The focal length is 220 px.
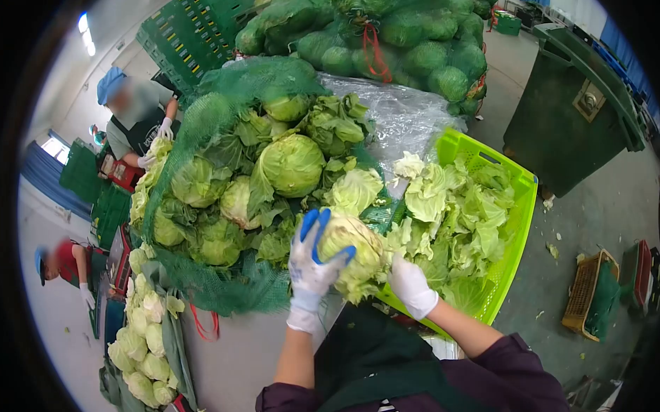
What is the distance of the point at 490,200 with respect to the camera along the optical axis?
559 mm

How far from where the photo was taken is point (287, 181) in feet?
1.585

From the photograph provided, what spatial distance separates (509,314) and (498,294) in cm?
94.3

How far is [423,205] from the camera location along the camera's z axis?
0.546m

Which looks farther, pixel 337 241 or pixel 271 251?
pixel 271 251

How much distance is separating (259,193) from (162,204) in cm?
27.3

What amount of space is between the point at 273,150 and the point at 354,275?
320 mm

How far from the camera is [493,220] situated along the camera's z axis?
0.499m

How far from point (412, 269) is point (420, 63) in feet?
2.191

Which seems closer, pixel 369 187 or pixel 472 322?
pixel 472 322

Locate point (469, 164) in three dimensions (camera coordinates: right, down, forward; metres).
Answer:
(0.513, -0.162, 0.671)

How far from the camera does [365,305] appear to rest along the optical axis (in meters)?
0.541

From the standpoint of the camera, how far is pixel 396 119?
58.1 centimetres

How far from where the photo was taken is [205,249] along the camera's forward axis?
1.580 ft

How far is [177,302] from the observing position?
1.950 feet

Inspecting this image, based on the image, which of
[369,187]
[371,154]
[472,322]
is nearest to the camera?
[472,322]

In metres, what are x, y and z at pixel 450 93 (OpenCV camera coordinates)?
(0.392, -0.383, 0.567)

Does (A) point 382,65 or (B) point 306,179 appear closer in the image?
(B) point 306,179

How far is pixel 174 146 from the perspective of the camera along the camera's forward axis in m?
0.422

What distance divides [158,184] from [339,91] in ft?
2.232

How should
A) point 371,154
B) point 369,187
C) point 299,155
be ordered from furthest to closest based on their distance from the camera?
point 371,154
point 369,187
point 299,155

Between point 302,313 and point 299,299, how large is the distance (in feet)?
0.082

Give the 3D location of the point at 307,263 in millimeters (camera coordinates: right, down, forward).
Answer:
(-38, 93, 343)
